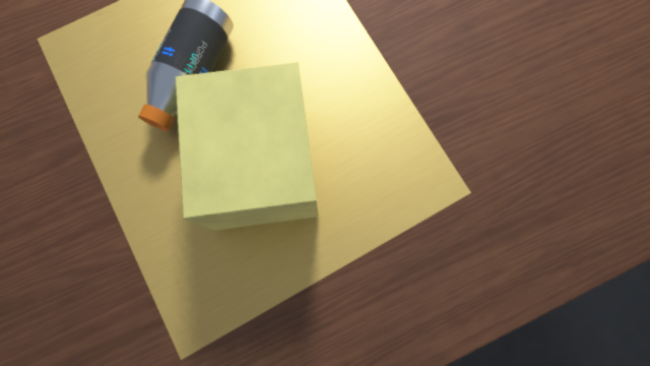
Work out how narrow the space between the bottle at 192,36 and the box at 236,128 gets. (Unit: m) about 0.010 m
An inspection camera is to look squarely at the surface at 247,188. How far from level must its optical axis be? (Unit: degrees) about 90°
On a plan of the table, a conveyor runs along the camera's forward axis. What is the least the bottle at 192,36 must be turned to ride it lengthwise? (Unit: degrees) about 22°
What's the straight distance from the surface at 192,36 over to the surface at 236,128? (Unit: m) about 0.128 m
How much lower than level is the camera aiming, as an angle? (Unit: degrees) about 78°
